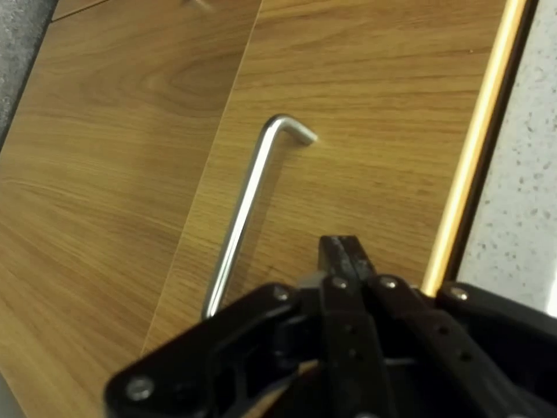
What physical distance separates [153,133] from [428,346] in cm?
32.7

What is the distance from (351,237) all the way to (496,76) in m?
0.086

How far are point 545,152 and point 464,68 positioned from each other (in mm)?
47

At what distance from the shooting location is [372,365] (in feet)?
0.283

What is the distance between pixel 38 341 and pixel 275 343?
0.384 meters

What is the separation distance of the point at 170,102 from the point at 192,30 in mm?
67

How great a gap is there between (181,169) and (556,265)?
25.4cm

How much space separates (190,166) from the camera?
0.325 metres

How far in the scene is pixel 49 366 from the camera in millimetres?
383

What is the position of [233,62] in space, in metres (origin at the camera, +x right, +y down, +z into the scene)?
(-0.034, -0.111, 0.322)

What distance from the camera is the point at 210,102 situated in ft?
1.075

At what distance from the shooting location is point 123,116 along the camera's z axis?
1.370ft

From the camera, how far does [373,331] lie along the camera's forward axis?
9.8cm

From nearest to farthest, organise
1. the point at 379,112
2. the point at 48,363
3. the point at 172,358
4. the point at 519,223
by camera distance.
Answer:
the point at 172,358
the point at 519,223
the point at 379,112
the point at 48,363

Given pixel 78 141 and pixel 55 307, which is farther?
pixel 78 141

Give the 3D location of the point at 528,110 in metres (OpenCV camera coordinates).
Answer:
(0.094, -0.037, 0.166)

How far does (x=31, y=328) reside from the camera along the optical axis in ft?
1.404

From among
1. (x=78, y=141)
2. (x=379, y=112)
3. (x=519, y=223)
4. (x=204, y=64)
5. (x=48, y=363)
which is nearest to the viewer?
(x=519, y=223)

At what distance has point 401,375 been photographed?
0.093 meters

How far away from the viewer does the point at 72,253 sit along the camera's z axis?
415mm

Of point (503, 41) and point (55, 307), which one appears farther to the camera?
point (55, 307)

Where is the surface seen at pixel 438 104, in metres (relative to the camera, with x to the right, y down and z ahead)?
(0.067, -0.044, 0.182)

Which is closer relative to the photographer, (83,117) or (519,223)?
(519,223)
